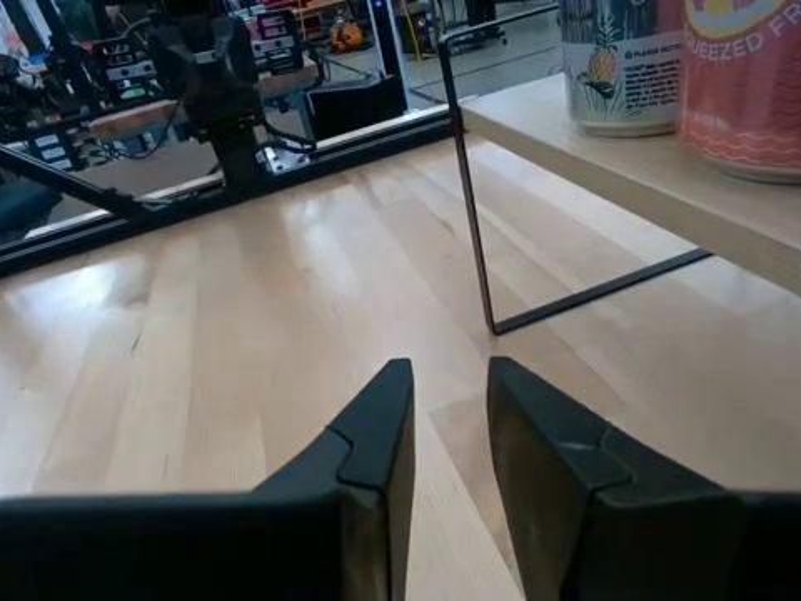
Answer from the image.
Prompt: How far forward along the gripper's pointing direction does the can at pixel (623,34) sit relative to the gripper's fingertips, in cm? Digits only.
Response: 9.0

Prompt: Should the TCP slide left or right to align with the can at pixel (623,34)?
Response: right

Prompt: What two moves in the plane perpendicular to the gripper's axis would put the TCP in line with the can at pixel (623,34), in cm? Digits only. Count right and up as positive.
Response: [5.9, 7.4]

